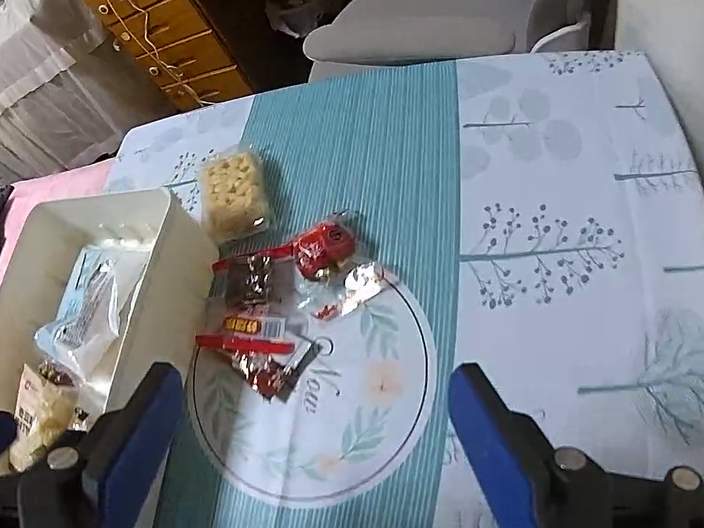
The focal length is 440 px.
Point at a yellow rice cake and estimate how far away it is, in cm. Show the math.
Position in the image: (234, 188)
Endpoints: (201, 204), (265, 188)
Size in the image = sqrt((265 - 201)**2 + (204 - 188)**2) = 66 px
True size ~ 6.2 cm
Distance = focal length * true size / size in the image = 440 * 6.2 / 66 = 41.3 cm
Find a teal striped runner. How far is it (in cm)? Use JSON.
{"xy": [370, 130], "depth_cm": 40.6}
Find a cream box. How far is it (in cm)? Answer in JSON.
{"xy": [175, 216], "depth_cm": 33.7}
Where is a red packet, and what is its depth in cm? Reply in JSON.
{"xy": [326, 243], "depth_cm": 33.1}
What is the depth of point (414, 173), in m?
0.366
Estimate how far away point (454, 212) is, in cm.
33.6
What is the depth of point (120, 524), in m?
0.070
